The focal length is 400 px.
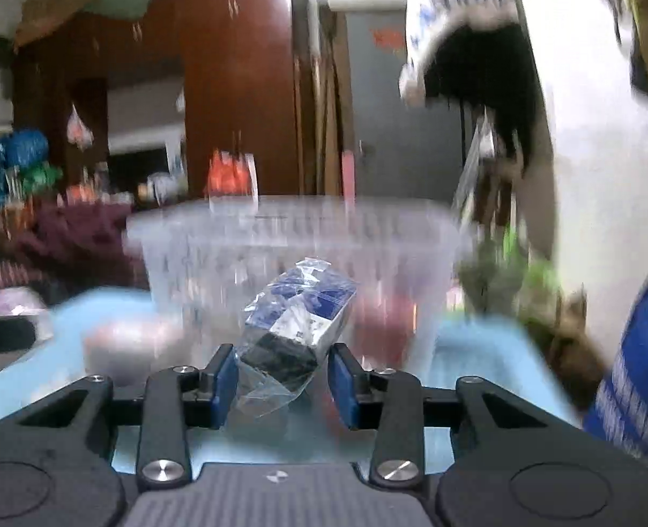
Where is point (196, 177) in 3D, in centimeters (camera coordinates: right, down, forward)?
(-86.9, -59.0, 261.1)

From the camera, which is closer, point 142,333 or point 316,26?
point 142,333

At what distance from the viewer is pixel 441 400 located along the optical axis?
0.293 ft

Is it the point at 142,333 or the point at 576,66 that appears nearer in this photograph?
the point at 142,333

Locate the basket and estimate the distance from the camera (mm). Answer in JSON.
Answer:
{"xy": [207, 266], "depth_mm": 310}

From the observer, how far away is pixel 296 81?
2.403 meters

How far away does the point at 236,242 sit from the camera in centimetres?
29.2

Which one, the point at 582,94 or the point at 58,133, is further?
the point at 58,133

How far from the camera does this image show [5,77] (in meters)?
2.767

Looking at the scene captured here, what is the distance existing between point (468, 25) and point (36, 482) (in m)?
1.484

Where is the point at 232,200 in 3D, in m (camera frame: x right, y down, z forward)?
(-0.590, -0.406, 2.528)

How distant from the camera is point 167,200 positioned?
2705mm

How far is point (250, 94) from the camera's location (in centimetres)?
242.9

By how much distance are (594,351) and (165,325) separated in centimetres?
74.2

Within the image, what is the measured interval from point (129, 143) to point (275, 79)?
157.6 centimetres

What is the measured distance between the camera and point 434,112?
102.65 inches

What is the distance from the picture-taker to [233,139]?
2512mm

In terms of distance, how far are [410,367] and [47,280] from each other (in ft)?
3.384
